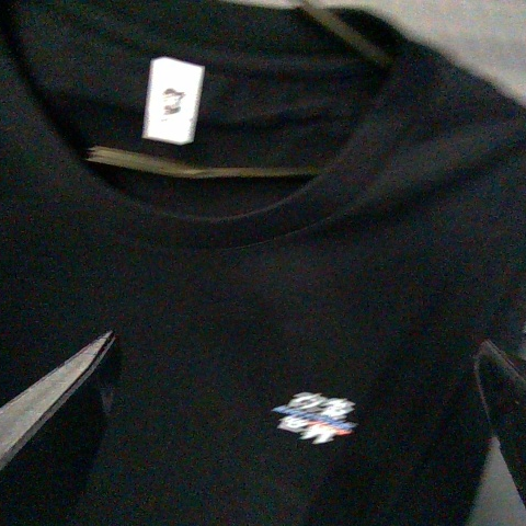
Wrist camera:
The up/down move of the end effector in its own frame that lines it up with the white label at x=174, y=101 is 1.5 inches up.
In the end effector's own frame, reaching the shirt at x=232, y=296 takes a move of 0.8 inches to the left, 2.2 inches down and 4.4 inches forward.
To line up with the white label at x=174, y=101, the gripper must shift left.
